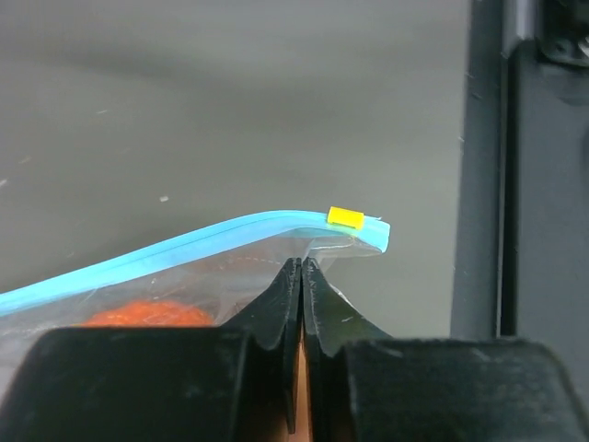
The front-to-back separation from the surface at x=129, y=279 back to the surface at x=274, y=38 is 52 millimetres.
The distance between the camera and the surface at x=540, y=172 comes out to 251 millimetres.
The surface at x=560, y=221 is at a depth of 242 millimetres.
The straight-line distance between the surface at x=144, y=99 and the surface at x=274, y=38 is 107 millimetres.
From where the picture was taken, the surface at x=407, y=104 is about 262 millimetres away.
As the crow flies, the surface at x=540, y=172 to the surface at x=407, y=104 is 105 millimetres.
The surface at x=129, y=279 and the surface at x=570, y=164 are 308 millimetres apart.
